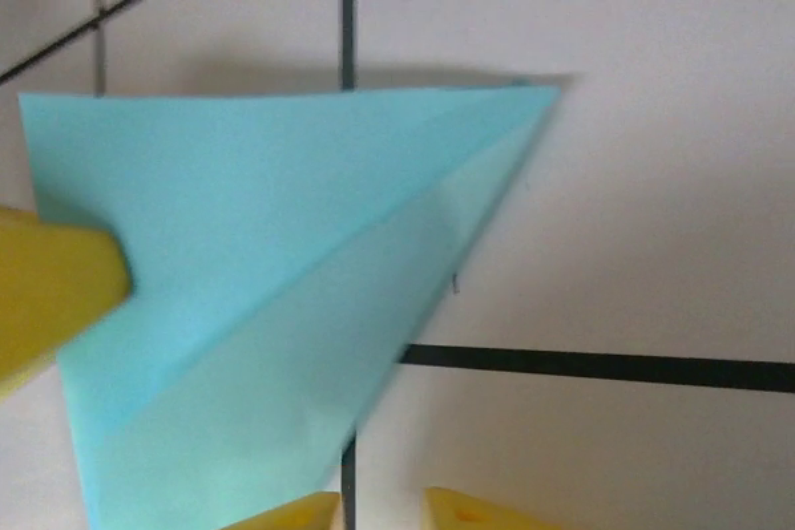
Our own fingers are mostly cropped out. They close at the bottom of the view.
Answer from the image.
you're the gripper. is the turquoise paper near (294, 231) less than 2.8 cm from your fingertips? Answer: no
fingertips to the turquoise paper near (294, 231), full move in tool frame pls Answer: 1.8 cm to the left, 4.0 cm up, 4.0 cm forward
